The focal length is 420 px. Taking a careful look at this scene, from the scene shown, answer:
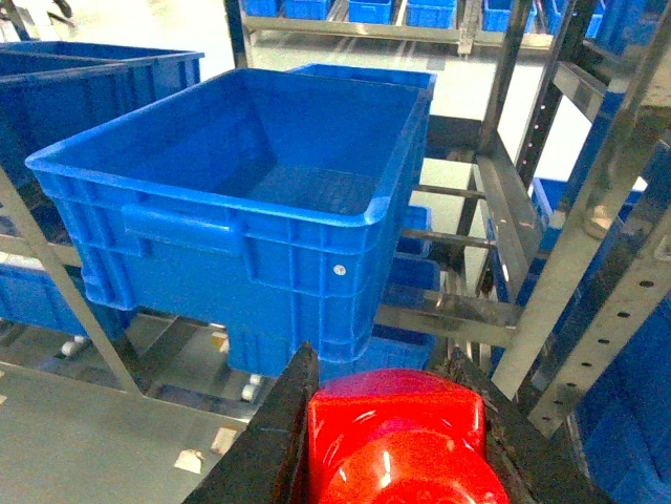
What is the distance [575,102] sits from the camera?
30.21 inches

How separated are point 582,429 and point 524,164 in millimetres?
626

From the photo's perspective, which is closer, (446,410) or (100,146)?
(446,410)

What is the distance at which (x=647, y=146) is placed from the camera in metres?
0.32

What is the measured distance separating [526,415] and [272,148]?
0.62m

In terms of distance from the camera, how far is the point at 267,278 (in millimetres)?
366

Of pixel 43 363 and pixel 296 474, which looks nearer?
pixel 296 474

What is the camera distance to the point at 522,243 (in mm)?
661

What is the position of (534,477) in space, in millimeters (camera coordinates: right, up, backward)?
(29, -32, -63)

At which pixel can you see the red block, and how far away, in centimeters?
(397, 446), 6.3 centimeters

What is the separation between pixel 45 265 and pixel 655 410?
86.3 centimetres

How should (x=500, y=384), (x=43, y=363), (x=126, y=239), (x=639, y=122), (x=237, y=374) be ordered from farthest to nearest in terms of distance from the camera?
(x=237, y=374) > (x=43, y=363) > (x=500, y=384) > (x=126, y=239) > (x=639, y=122)

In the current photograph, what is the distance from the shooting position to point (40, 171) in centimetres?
35.7

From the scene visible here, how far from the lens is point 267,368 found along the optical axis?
2.946ft

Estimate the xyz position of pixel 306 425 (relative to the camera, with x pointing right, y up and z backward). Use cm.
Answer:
(-0.6, -2.9, -7.6)

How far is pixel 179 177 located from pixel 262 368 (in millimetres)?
472

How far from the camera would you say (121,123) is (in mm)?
453

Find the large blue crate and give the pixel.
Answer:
(242,201)

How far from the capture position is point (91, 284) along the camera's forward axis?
0.44 metres
